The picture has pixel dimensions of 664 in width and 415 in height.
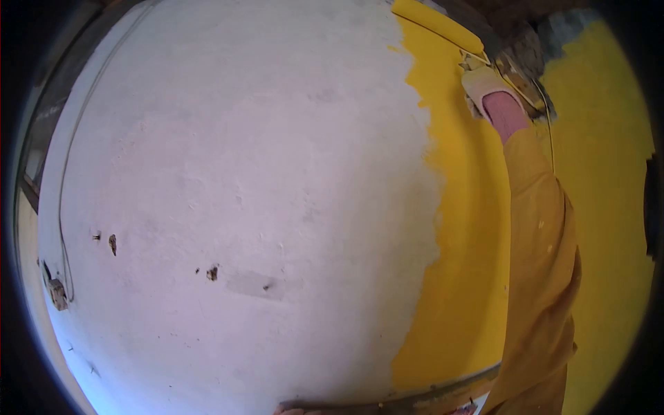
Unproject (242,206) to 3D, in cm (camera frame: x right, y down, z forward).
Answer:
(-11.1, -0.2, 23.4)

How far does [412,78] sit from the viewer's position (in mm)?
306

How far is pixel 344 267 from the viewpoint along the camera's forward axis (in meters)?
0.254

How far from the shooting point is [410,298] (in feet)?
0.879

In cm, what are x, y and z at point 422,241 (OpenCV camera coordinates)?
(12.2, 4.8, 27.9)

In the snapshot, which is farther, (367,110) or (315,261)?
(367,110)

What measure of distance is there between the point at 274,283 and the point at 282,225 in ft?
0.234

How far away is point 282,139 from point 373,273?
0.204m

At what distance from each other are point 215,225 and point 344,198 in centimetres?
16.3

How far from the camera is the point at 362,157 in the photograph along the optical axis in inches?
10.76

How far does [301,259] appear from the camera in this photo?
0.246 metres

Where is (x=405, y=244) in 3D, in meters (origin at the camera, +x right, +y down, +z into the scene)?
(0.094, 0.049, 0.274)

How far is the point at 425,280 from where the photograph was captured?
0.274 metres

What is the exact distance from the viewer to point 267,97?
0.251 m

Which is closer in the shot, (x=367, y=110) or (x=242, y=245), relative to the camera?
(x=242, y=245)

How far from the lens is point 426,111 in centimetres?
30.1

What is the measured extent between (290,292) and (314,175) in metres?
0.146

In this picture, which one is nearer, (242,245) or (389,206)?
(242,245)

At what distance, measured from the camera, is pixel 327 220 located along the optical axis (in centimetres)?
25.5

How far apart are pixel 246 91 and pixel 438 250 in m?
0.357

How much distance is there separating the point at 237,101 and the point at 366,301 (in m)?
0.317
